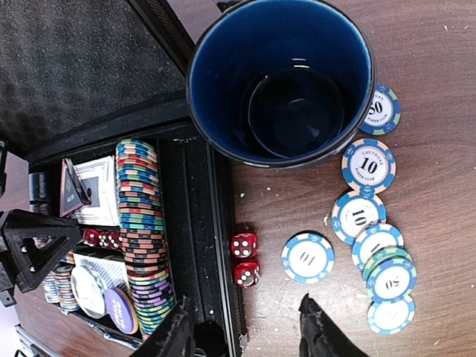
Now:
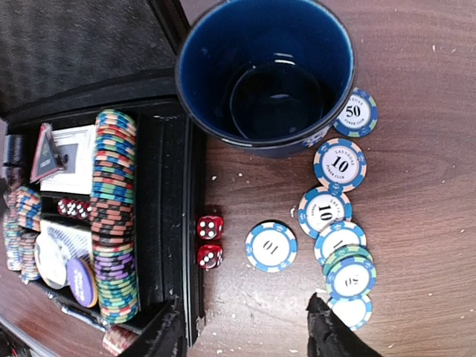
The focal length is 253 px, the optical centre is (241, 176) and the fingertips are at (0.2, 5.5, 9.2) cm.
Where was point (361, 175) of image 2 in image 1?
[392, 174]
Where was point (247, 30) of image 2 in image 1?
[253, 40]
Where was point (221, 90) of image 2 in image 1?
[236, 106]
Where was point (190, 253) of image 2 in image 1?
[227, 273]
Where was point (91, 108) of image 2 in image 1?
[109, 140]
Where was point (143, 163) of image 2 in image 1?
[169, 188]
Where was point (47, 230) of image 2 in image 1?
[82, 262]
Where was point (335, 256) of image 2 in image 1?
[373, 261]
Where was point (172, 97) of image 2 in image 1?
[188, 119]
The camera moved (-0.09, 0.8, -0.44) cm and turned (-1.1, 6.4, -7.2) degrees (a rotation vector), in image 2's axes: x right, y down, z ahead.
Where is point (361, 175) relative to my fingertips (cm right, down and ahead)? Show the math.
Same point in image 1: (392, 174)
Lens distortion: too large to triangulate
Depth by eye ~ 17.0 cm
Right of the camera ~ 8.8 cm
Down from the camera ~ -0.1 cm
Offset = (right, down, depth) - fingertips = (8.8, -0.1, 17.0) - (0.2, 5.5, 9.2) = (8.6, -5.6, 7.8) cm
Would the fingertips close on that exact spot? no
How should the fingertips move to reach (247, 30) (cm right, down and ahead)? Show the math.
Same point in image 1: (253, 40)
Lens distortion: too large to triangulate
Depth by eye ~ 13.6 cm
Right of the camera ~ 0.3 cm
Down from the camera ~ -8.9 cm
Offset = (right, down, depth) - fingertips = (0.3, -8.9, 13.6) - (0.2, 5.5, 9.2) = (0.1, -14.4, 4.4) cm
Would the fingertips close on that exact spot? no
